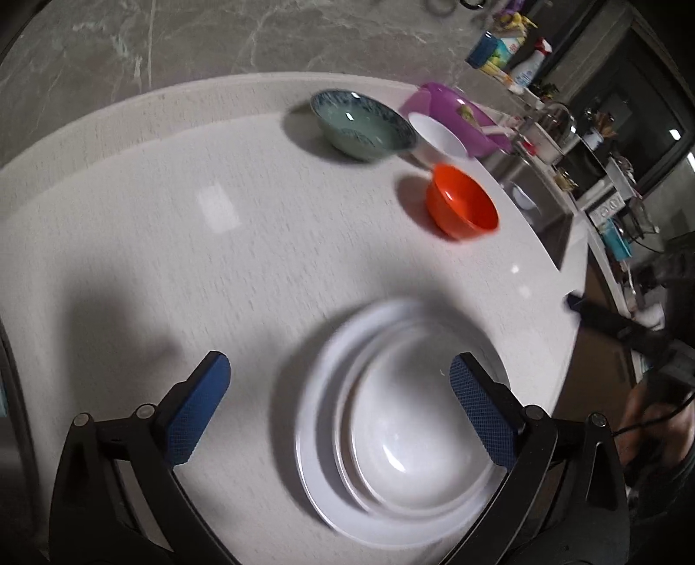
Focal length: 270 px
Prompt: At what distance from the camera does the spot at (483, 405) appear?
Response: 7.6 centimeters

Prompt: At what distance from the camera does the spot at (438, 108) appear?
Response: 43.0 centimeters

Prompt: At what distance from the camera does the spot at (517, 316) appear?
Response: 33.4 centimeters

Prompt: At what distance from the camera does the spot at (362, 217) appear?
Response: 29.8 centimeters

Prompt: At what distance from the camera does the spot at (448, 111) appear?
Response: 40.6 centimeters

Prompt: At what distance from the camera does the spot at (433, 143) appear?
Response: 41.9 centimeters

